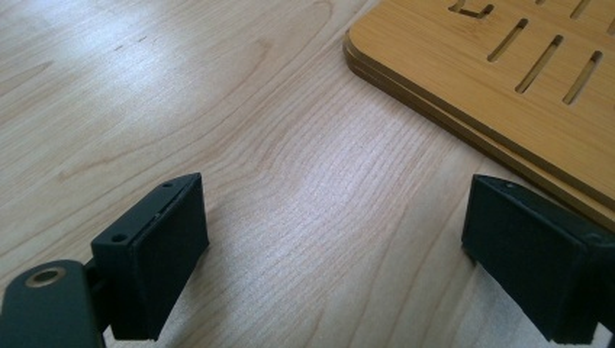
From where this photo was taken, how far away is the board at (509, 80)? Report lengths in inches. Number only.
4.8

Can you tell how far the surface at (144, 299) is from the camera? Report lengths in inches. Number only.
2.4

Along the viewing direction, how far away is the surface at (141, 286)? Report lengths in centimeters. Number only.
6.1

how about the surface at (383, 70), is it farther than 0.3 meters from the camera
No

